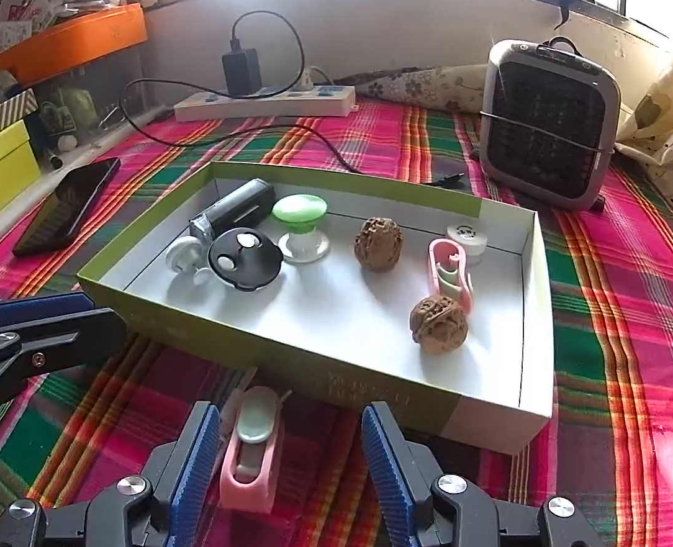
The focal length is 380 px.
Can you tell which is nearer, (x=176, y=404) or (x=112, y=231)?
(x=176, y=404)

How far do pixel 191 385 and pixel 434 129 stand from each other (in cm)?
39.6

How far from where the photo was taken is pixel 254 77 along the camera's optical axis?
481 mm

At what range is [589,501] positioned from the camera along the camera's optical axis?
11.9 cm

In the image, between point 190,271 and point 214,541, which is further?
point 190,271

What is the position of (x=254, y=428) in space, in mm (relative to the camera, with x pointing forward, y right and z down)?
(132, -30, 58)

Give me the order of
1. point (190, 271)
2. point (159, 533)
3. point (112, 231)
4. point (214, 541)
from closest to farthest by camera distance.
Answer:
1. point (159, 533)
2. point (214, 541)
3. point (190, 271)
4. point (112, 231)

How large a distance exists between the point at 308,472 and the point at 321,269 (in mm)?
123

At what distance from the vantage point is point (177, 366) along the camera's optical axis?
17.8cm

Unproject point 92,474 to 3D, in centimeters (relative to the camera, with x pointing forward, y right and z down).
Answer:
(12.9, -10.9, 9.0)

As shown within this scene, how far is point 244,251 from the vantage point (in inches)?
8.48

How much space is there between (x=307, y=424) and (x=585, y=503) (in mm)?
134

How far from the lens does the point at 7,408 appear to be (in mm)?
150

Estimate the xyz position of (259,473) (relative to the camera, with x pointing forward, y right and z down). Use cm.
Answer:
(11.8, -2.6, 7.0)

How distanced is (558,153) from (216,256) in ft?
0.889

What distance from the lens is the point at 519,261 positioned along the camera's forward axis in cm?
23.4

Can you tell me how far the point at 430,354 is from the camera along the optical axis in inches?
7.09

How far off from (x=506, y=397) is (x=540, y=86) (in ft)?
0.776

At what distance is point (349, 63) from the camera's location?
526mm

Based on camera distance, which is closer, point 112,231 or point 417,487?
point 417,487

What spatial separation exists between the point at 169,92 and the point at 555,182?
2.103 feet

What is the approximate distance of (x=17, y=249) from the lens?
0.260 meters

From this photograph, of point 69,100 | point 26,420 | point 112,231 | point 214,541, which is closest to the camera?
point 214,541
